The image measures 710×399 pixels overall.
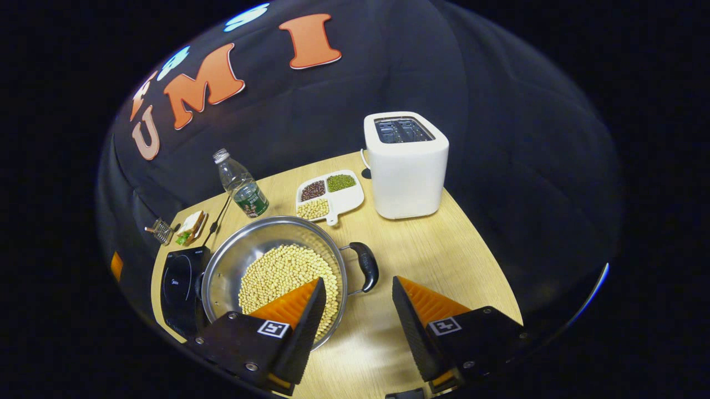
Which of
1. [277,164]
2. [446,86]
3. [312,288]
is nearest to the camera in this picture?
[312,288]

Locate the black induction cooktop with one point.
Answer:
(178, 275)

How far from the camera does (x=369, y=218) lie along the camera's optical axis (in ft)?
1.153

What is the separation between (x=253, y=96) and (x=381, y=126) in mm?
480

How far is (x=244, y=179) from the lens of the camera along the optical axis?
29.4 centimetres

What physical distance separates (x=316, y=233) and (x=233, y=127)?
56.6 centimetres

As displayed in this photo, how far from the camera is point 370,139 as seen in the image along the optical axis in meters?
0.259

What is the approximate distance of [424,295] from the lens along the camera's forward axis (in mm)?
100

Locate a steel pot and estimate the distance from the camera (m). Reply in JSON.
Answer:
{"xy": [226, 264], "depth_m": 0.257}

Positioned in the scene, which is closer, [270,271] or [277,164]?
[270,271]

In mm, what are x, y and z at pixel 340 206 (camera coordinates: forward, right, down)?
(375, -33, 7)

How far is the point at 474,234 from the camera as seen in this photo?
262 millimetres

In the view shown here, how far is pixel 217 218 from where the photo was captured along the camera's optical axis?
441 mm

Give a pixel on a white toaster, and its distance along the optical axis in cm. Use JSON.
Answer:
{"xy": [407, 166], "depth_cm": 24.1}

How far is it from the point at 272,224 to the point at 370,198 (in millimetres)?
218

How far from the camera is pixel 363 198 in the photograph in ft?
1.248

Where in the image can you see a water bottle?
[241, 183]

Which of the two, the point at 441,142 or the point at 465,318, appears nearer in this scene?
the point at 465,318

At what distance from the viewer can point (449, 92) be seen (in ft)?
1.472

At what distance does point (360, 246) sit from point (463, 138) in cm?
65.6

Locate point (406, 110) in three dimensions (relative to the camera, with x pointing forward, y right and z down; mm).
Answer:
(541, 181, -381)
